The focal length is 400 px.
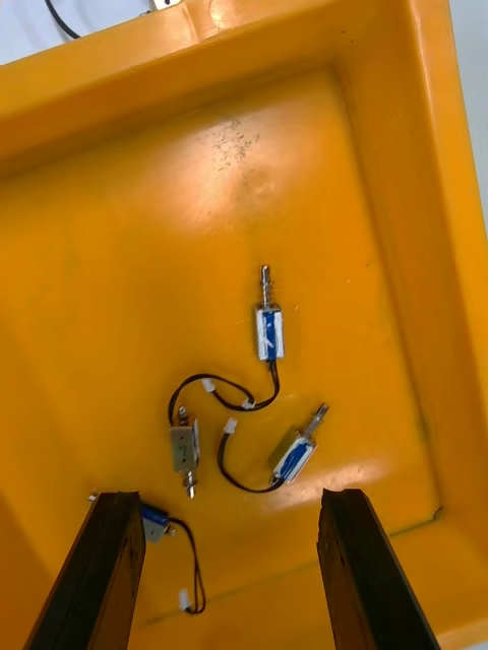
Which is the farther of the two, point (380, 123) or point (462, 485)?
point (462, 485)

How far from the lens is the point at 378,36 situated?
0.17 meters

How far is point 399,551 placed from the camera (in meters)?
0.27

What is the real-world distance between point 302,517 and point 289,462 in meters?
0.06

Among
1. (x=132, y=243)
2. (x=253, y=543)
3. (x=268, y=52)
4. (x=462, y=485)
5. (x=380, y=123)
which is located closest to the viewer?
(x=268, y=52)

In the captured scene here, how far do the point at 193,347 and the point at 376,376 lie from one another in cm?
11.7

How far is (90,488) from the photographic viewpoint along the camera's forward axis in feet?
0.82

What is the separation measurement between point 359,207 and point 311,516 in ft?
0.67

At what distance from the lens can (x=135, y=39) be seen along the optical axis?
14.3 cm

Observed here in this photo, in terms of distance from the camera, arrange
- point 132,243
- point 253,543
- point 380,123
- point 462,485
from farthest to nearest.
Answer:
point 253,543, point 462,485, point 132,243, point 380,123

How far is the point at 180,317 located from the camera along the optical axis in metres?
0.23

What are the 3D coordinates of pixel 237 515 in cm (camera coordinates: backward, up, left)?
(-26.6, -13.4, -0.2)

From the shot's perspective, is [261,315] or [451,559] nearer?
[261,315]

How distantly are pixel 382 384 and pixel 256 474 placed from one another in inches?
3.96

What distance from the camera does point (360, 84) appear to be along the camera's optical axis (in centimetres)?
19.5

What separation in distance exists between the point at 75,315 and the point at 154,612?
0.22 metres

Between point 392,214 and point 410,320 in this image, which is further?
point 410,320

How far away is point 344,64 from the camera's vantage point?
0.659 ft

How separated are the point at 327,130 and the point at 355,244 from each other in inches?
2.56

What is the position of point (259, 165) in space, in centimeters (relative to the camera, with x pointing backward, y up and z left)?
(-21.8, 8.2, -1.4)

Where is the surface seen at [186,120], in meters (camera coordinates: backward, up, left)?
(-0.209, 0.103, 0.025)

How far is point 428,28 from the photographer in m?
0.15

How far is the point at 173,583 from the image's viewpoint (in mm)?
272
